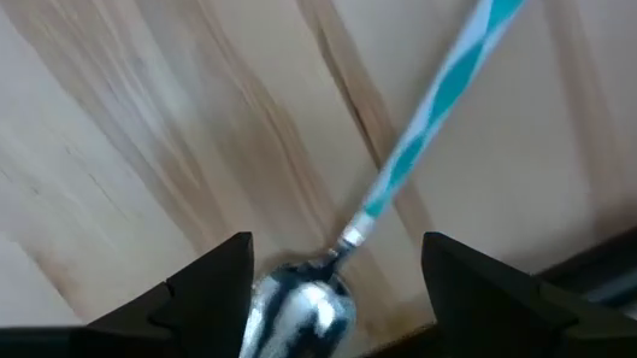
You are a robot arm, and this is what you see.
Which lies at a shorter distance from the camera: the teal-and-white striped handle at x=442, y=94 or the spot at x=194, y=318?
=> the spot at x=194, y=318
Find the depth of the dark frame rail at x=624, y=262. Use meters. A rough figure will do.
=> ~0.16 meters
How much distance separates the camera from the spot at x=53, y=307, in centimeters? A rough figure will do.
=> ~15 centimeters
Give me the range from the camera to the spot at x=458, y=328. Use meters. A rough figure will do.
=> ~0.09 meters
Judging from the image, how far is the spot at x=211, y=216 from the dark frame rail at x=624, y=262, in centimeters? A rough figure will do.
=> ~16 centimeters
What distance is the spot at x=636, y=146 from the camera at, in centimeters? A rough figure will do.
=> ~16 centimeters
